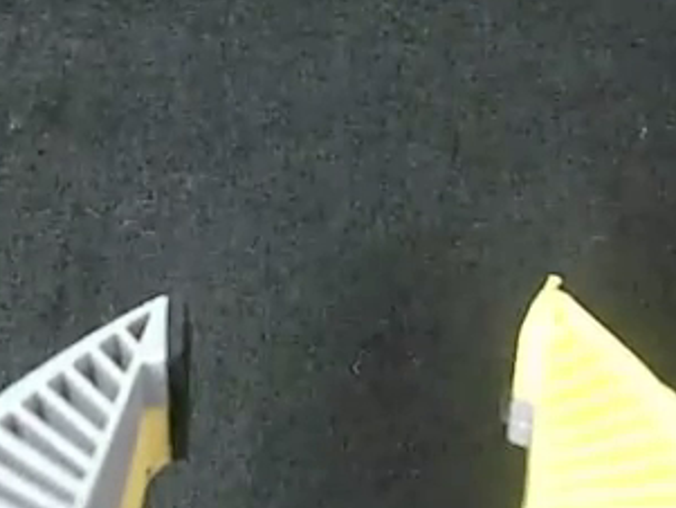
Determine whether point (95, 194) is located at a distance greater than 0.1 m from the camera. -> yep
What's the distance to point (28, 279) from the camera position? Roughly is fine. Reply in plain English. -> Roughly 0.19 m.
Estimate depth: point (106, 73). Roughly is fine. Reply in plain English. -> I'd say 0.20 m.
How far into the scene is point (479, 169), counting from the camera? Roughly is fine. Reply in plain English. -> I'd estimate 0.20 m.
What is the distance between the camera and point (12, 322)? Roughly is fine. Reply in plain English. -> Looks like 0.18 m.
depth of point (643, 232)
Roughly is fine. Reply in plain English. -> The camera is 0.20 m from point (643, 232).
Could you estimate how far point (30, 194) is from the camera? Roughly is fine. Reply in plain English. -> Looks like 0.19 m.
